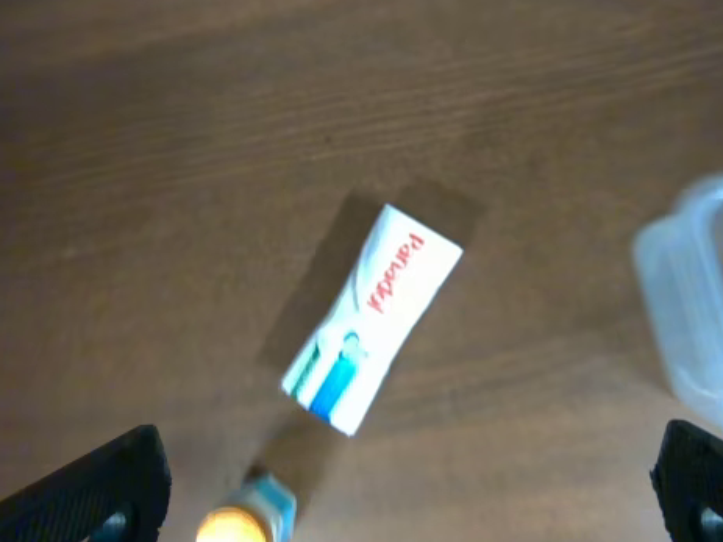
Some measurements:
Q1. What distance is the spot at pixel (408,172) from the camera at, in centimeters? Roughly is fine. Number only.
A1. 31

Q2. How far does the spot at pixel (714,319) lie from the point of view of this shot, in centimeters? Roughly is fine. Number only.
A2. 19

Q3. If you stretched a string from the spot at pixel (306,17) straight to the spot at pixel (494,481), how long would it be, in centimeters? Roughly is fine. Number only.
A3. 31

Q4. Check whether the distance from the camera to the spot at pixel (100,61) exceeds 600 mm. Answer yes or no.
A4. no

